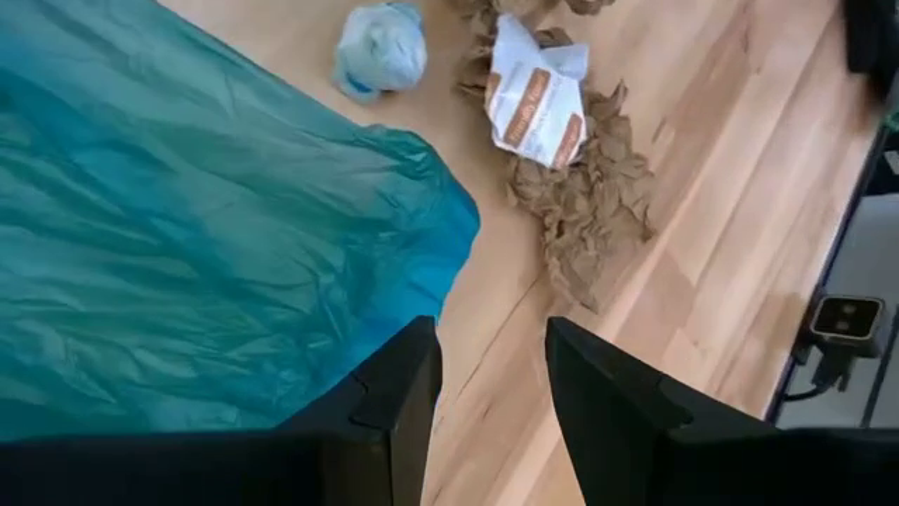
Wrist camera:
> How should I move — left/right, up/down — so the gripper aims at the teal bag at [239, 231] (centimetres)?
left: 8.9, up: 0.7
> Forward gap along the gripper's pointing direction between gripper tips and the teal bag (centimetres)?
6.3
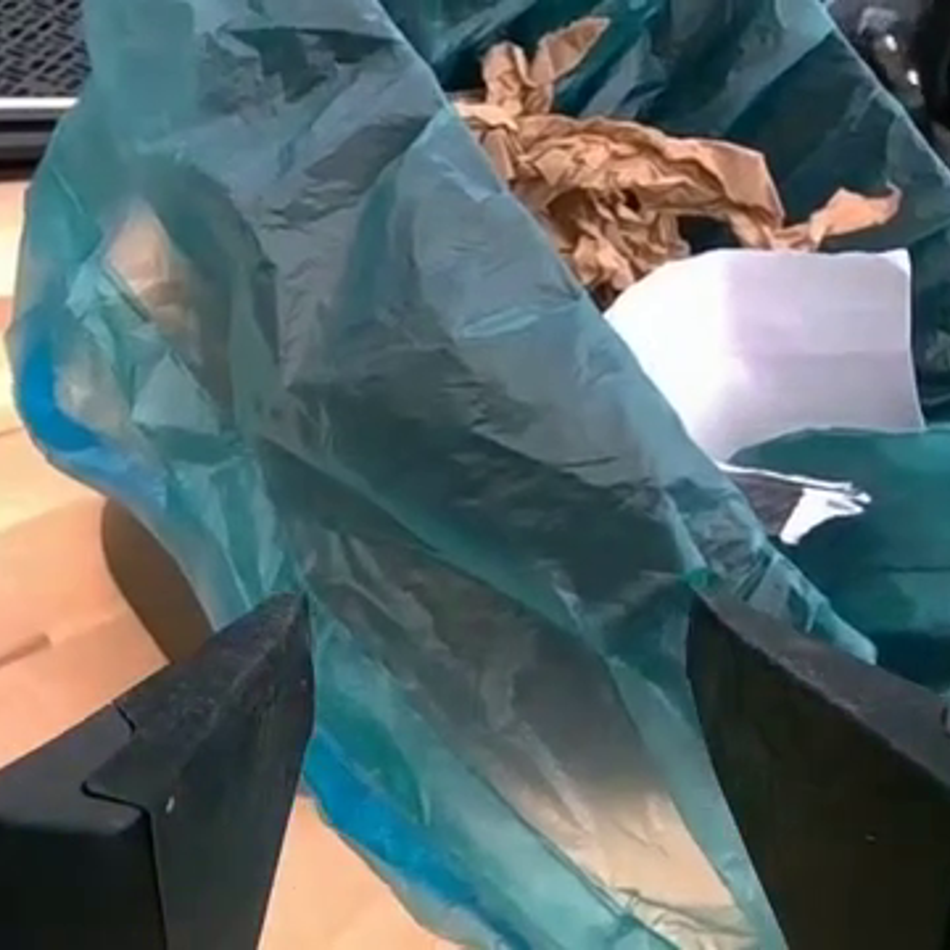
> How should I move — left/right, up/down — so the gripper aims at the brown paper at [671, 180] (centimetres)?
right: 5.3, up: 5.4
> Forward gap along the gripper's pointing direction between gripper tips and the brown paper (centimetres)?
14.1
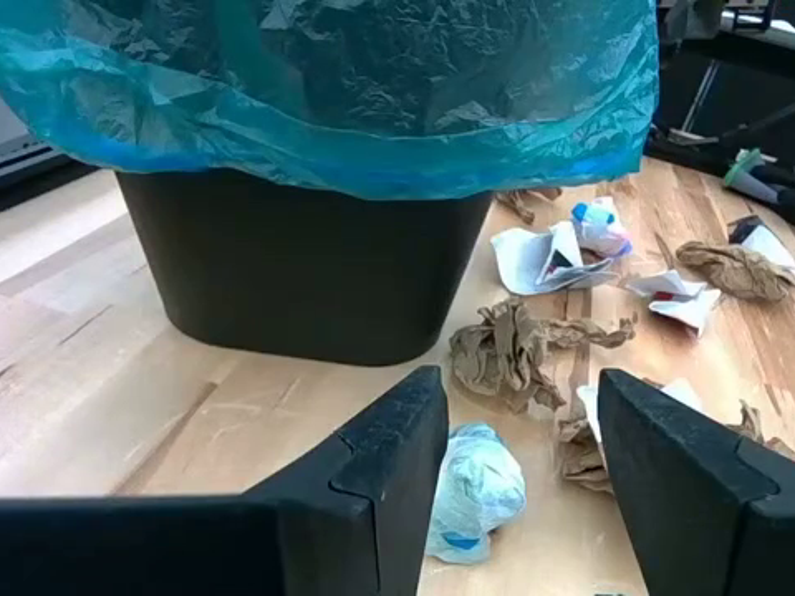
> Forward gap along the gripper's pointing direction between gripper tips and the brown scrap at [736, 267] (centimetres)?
31.2
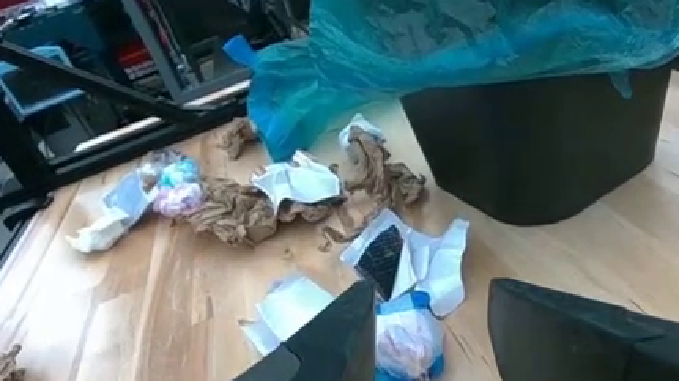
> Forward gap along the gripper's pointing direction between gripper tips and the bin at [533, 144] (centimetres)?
21.4
